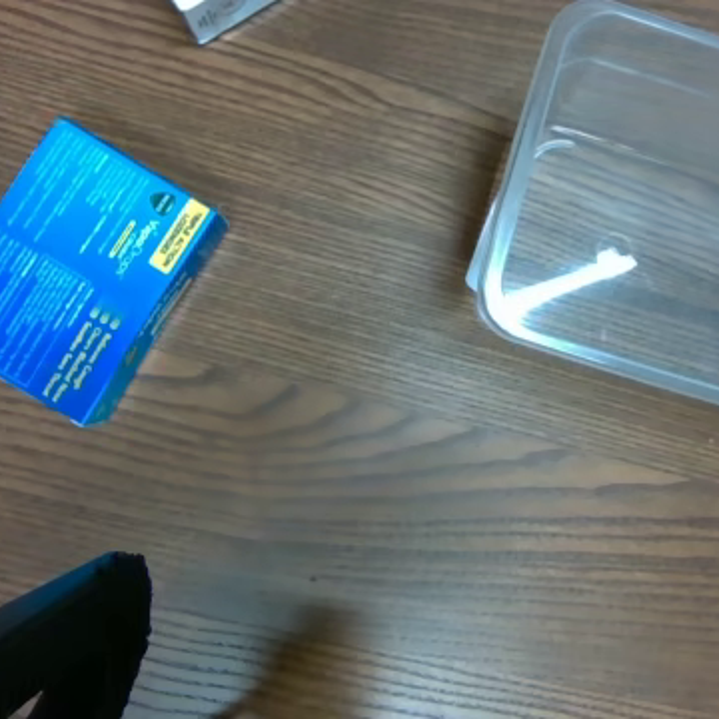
Which half of the picture (left or right) would you mask so that the part of the blue box seen at (72,268) stays visible?
Right
With col = 1 - int(2 * x / width), which index would the blue box seen at (72,268) get, column 0 or column 1?
Column 1
